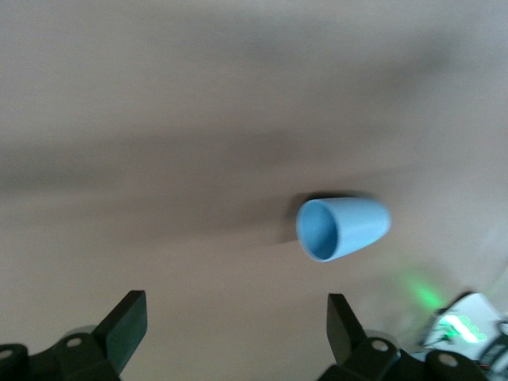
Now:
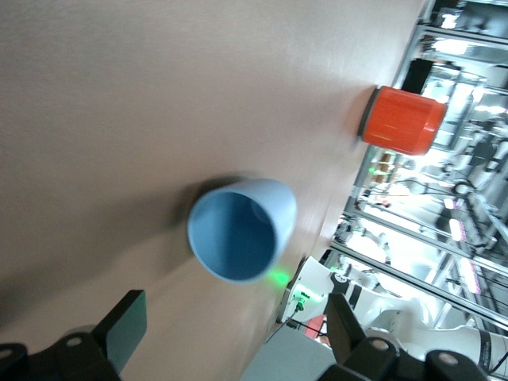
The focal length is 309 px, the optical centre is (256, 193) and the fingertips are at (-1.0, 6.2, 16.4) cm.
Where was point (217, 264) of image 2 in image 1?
[311, 249]
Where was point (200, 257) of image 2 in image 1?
[304, 241]
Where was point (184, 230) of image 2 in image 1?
[293, 222]
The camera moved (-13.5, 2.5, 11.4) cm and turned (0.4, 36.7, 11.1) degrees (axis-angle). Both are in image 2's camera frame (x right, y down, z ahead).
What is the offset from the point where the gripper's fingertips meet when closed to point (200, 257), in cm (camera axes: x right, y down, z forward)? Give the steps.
Same point in image 1: (304, 241)
Lens distortion: small
Without the rotation = (304, 241) rotated by (-0.4, -36.7, -11.1) degrees = (104, 258)
Disparity in x = 104 - 200 = -96 px
Pixels from centre = 104 - 256 = -152 px
Depth = (focal length · move right - pixels from centre · move ahead) / disparity = (309 · (-13.5) - (-152) · 11.4) / (-96) = (-4171.5 - (-1732.8)) / (-96) = -2438.7 / (-96) = 25.4 cm
Right of the camera = (x - centre x) · depth / focal length = (200 - 256) · 25.4 / 309 = -4.6 cm
Down from the camera = (y - centre y) · depth / focal length = (257 - 193) · 25.4 / 309 = 5.3 cm
From the fingertips = (right, down, depth) - fingertips = (-4.6, 5.3, 25.4) - (-1.0, 6.2, 16.4) = (-3.6, -0.9, 9.0) cm
Between the fingers? no
